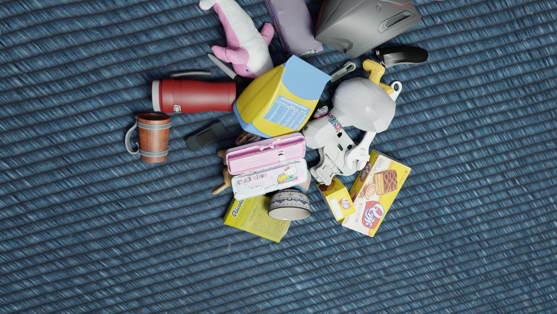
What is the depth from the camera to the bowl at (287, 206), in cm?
106.5
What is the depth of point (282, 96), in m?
0.910
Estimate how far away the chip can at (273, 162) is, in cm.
107.4
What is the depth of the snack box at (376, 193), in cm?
114.7
